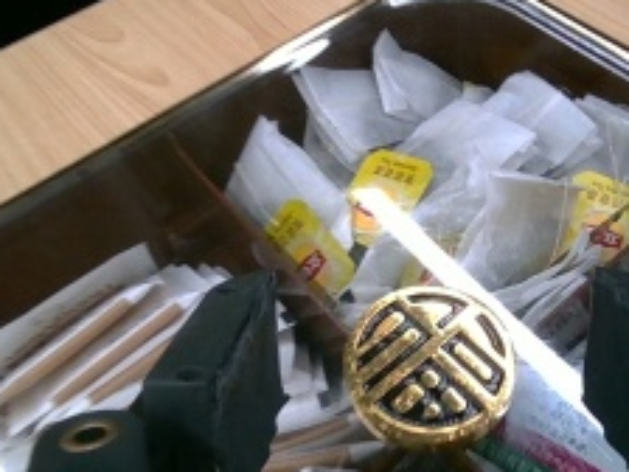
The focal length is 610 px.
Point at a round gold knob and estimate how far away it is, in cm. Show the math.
Position in the image: (428, 352)
Opposite edges: (346, 368), (512, 368)
Size in pixels = 512 - 346 = 166 px
Real size ≈ 3.2 cm
Distance from the camera = focal length · real size / size in pixels = 610 · 3.2 / 166 = 11.8 cm
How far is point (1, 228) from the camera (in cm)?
17.2
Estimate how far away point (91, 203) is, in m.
0.185
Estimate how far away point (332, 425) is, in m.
0.141
